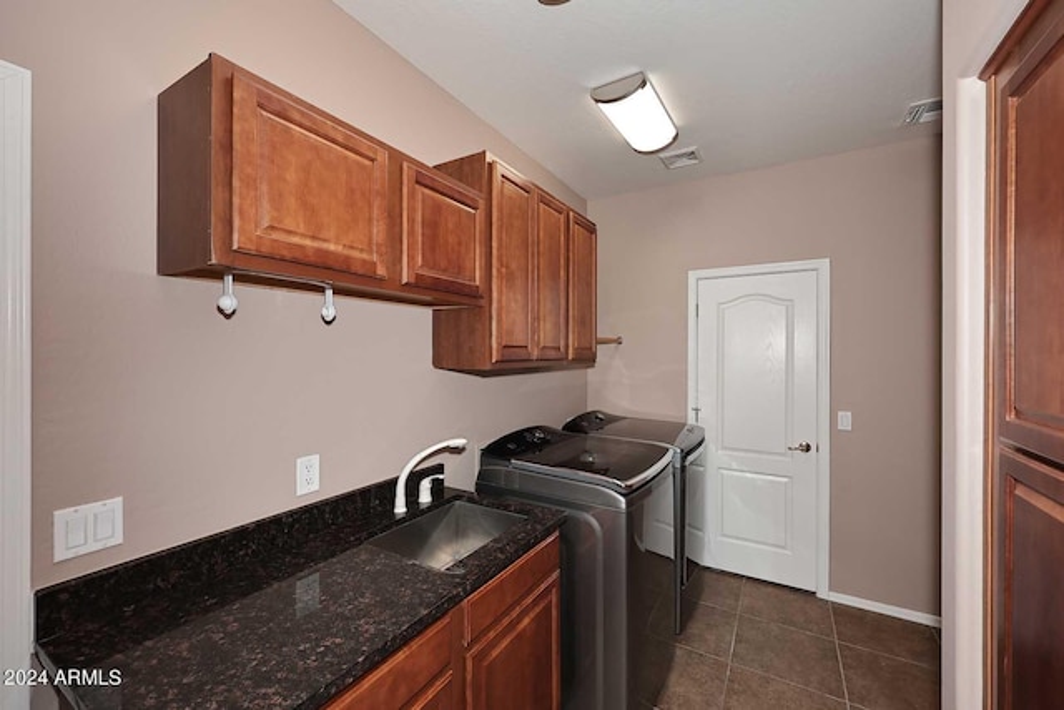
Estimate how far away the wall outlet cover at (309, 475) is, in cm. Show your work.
Opposite edges: (307, 455), (307, 494)
Physical size ≈ 12.7 cm
Apparent size = 494 - 455 = 39 px
Focal length ≈ 460 px
Distance from the camera = focal length × physical size / apparent size = 460 × 12.7 / 39 = 149.8 cm
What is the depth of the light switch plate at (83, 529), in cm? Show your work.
Opposite edges: (53, 537), (123, 521)
Physical size ≈ 15.9 cm
Apparent size = √((123 - 53)² + (537 - 521)²) = 72 px
Distance from the camera = focal length × physical size / apparent size = 460 × 15.9 / 72 = 101.6 cm
